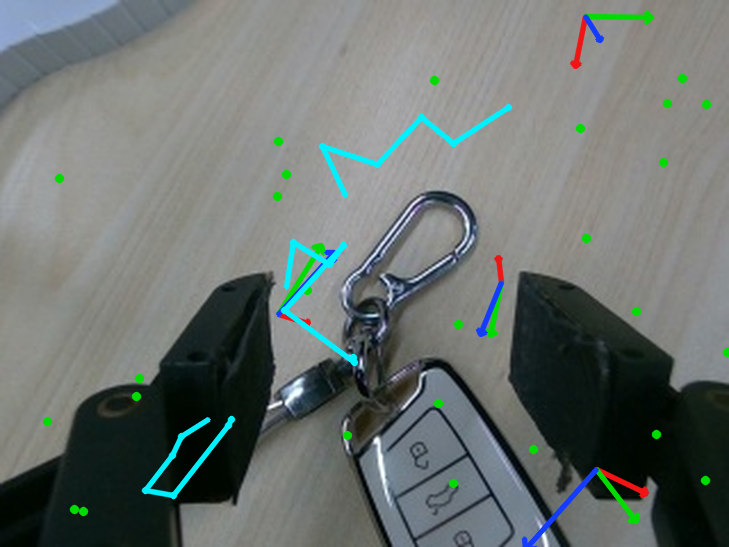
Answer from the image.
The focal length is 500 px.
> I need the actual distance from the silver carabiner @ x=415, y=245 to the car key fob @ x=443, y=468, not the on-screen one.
The silver carabiner @ x=415, y=245 and the car key fob @ x=443, y=468 are 61mm apart.
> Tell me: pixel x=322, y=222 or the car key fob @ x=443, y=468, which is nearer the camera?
Of pixel x=322, y=222 and the car key fob @ x=443, y=468, nearest the camera position is the car key fob @ x=443, y=468.
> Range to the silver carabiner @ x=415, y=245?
The depth of the silver carabiner @ x=415, y=245 is 144mm.
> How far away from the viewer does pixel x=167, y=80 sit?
Pixel x=167, y=80 is at a depth of 165mm.
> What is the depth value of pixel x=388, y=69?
The camera is separated from pixel x=388, y=69 by 155mm.
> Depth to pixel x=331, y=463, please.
The camera sees pixel x=331, y=463 at a depth of 137mm.
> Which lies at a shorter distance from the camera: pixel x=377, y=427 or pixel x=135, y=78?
Looking at pixel x=377, y=427 and pixel x=135, y=78, the camera sits closer to pixel x=377, y=427.
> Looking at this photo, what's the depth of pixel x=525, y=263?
From the lens, pixel x=525, y=263 is about 140mm away.
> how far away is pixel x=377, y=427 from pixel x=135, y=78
From pixel x=135, y=78 to pixel x=377, y=427 it is 140mm.
